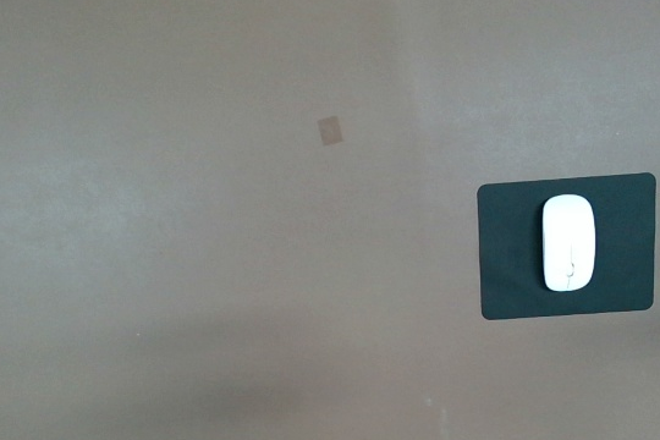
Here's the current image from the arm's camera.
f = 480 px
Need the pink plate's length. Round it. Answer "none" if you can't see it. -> none
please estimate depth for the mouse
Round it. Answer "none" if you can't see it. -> 54 cm
